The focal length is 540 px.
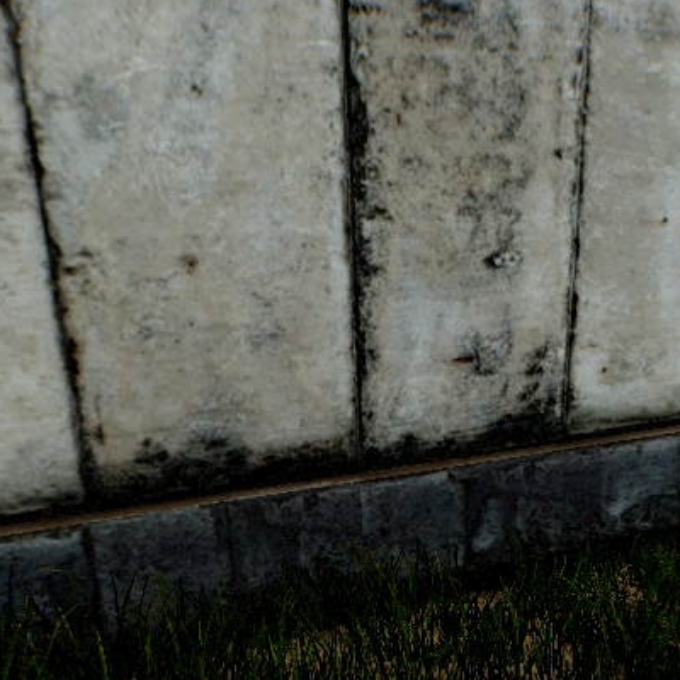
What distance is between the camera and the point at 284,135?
8.02 feet

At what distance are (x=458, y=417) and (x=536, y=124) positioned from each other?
59.1 inches

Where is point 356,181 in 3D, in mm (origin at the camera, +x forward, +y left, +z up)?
(2545, -82, 700)

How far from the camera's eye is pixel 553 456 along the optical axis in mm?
2973

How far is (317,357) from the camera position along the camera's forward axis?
259 centimetres

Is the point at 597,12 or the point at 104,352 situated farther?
the point at 597,12

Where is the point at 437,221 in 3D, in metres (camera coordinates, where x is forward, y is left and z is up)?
(2.67, -0.48, 0.55)

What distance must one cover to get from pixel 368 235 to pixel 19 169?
139 cm

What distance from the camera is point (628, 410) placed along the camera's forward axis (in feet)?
10.2

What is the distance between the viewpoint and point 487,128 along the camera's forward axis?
2681mm

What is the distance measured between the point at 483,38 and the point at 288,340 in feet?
5.42

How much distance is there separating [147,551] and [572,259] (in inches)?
101

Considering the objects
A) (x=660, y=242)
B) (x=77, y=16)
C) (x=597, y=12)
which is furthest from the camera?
(x=660, y=242)

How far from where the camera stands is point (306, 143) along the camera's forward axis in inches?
97.3

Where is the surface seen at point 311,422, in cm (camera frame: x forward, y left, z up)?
(262, 13, -41)

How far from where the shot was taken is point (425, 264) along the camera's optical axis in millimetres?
2679

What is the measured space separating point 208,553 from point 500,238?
2.10 metres

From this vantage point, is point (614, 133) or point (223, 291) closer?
point (223, 291)

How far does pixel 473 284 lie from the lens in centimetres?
276

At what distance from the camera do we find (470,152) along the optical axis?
2.67 metres

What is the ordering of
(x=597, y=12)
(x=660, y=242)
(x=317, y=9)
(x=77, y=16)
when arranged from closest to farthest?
(x=77, y=16), (x=317, y=9), (x=597, y=12), (x=660, y=242)

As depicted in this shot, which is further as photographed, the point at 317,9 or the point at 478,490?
the point at 478,490

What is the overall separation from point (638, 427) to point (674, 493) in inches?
22.0
